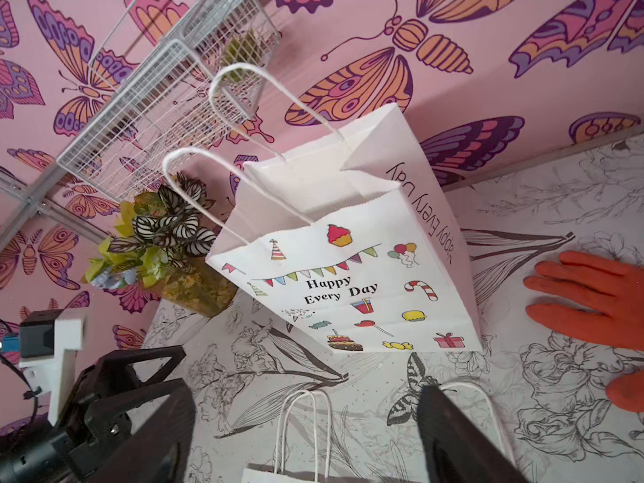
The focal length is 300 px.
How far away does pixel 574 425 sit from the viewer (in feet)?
0.99

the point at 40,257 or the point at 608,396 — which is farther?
the point at 40,257

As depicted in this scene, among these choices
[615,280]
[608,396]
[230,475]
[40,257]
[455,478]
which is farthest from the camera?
[40,257]

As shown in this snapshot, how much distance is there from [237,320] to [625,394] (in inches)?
22.77

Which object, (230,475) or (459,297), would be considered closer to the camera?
(459,297)

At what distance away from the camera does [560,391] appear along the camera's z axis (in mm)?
320

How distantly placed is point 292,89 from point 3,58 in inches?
18.88

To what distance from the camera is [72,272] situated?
0.76 metres

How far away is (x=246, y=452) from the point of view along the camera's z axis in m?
0.47

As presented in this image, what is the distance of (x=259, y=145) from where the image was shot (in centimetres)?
53.4

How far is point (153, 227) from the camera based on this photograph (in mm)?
483

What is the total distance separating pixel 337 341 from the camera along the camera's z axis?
441 mm

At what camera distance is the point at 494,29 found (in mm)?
362

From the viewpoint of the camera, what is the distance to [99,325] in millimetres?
795

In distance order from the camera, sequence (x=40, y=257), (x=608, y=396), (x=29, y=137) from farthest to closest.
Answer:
(x=40, y=257), (x=29, y=137), (x=608, y=396)

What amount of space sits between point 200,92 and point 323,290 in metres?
0.36

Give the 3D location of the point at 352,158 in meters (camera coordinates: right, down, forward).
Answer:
(0.026, -0.069, 0.266)

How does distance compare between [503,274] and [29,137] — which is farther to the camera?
[29,137]

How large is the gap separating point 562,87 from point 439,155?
0.16 m

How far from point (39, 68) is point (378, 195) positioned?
59.9 cm

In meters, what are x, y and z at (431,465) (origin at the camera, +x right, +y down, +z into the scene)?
(0.032, 0.062, 0.092)

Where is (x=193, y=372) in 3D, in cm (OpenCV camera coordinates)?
(-28.1, 26.4, 63.5)

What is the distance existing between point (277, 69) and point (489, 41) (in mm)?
273
